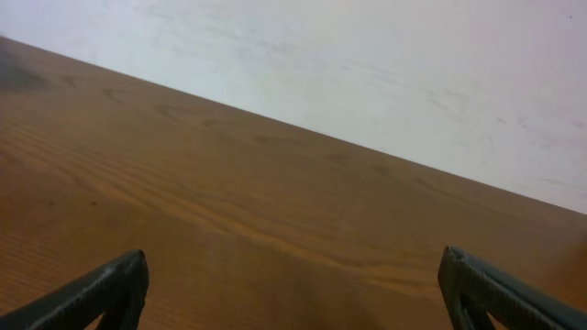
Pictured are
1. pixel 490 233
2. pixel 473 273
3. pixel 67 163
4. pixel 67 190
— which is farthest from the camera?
pixel 490 233

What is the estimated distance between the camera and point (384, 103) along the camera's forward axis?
549 mm

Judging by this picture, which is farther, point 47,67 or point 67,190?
point 47,67

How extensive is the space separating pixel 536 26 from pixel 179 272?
0.61 m

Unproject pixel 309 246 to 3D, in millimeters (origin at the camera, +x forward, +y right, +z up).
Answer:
(341, 21, -94)

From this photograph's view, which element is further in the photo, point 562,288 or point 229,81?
point 229,81

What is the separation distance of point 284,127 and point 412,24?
282mm

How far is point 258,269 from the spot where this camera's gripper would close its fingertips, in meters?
0.22

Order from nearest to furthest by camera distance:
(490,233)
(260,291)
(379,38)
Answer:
1. (260,291)
2. (490,233)
3. (379,38)

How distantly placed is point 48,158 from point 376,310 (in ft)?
1.36

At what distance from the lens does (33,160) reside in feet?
1.14

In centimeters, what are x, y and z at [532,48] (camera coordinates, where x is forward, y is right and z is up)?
(47.6, 39.0, 18.7)

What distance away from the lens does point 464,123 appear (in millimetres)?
546

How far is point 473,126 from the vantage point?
0.55 metres

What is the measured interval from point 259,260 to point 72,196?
0.697 ft

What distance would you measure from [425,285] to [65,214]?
389mm

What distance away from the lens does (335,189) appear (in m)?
0.45

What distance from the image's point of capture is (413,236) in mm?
401

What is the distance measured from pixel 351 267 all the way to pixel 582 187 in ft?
1.81

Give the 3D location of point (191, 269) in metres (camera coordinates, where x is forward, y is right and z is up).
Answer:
(0.278, -0.094, -0.100)

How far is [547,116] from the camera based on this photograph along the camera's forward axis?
520 millimetres

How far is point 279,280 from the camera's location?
29.3 centimetres

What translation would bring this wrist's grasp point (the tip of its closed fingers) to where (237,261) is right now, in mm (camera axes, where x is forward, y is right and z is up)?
(204, -54, -64)

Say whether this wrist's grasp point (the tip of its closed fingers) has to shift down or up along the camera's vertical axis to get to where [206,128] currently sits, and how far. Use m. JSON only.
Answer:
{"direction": "up", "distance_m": 0.095}

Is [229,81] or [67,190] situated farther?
[229,81]

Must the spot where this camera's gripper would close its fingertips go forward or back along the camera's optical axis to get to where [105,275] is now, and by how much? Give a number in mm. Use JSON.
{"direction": "back", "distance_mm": 17}

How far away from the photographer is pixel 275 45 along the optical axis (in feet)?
1.75
